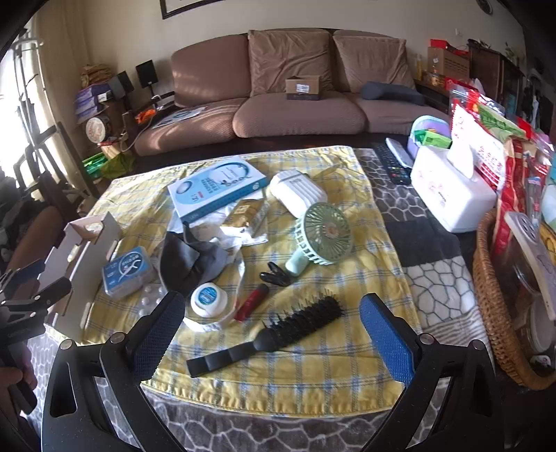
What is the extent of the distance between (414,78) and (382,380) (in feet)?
5.96

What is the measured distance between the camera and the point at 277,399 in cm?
17.1

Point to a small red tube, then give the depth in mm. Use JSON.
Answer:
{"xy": [252, 301], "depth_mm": 245}

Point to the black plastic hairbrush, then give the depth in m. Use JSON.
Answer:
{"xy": [271, 339], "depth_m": 0.214}

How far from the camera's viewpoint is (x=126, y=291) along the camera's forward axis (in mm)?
262

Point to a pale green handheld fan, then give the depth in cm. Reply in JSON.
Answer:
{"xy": [321, 233], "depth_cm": 26.7}

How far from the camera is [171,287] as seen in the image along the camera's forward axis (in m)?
0.26

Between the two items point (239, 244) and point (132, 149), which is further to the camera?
point (132, 149)

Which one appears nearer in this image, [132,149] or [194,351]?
[194,351]

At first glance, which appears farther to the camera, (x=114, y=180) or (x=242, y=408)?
(x=114, y=180)

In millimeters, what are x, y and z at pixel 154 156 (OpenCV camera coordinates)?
(-666, -417, 1021)

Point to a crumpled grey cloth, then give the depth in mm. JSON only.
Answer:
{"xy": [191, 261], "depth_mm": 293}

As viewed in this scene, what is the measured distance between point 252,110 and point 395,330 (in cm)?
107.2

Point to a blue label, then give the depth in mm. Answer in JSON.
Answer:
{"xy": [209, 299], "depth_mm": 248}

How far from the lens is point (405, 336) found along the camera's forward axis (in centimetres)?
6.4

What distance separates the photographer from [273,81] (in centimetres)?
111.1

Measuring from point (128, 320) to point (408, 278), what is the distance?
404 millimetres

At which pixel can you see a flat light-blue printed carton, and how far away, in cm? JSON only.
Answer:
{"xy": [217, 188], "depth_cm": 40.4}

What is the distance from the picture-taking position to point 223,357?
204 millimetres

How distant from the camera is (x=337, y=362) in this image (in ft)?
0.63

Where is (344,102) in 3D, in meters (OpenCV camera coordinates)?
(0.361, -0.650, 0.893)

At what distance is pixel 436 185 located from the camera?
0.29 metres

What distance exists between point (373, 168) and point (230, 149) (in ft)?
2.46
